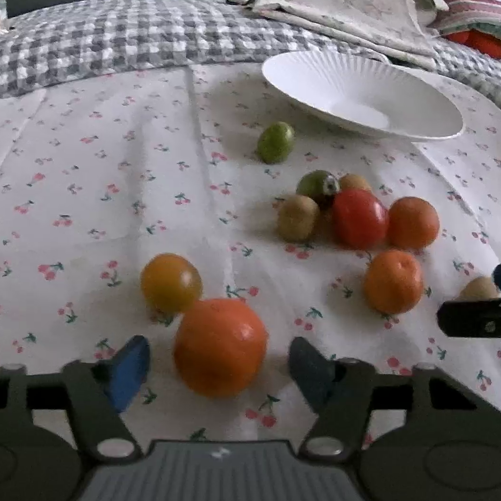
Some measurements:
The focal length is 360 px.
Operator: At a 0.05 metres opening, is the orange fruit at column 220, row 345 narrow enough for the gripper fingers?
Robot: Yes.
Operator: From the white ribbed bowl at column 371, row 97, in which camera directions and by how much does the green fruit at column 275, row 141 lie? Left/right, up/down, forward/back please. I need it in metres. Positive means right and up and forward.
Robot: (-0.132, -0.097, -0.094)
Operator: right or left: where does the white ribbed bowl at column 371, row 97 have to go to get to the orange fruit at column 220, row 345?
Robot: left
